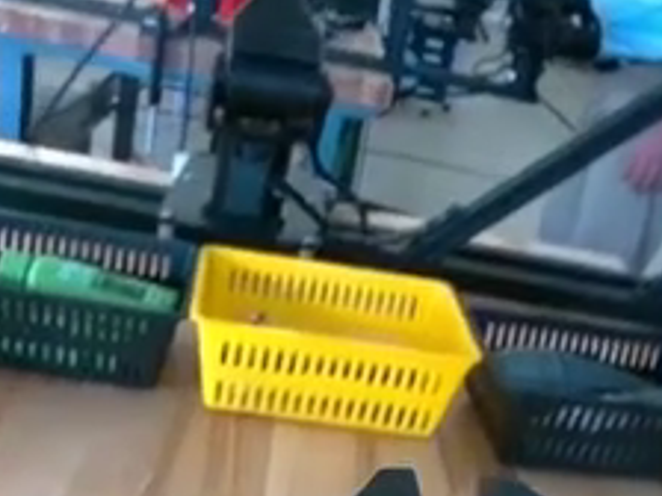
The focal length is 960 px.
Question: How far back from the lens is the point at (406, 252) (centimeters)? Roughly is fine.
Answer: 76 centimeters.

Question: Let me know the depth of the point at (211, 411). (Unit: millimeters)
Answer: The depth is 512 millimeters.

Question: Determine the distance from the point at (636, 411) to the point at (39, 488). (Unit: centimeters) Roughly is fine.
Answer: I'd say 31 centimeters.

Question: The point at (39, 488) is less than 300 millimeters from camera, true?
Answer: no

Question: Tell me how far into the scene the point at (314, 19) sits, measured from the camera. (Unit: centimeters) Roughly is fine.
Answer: That's 75 centimeters.

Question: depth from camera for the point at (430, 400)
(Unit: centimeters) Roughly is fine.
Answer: It's roughly 51 centimeters from the lens.

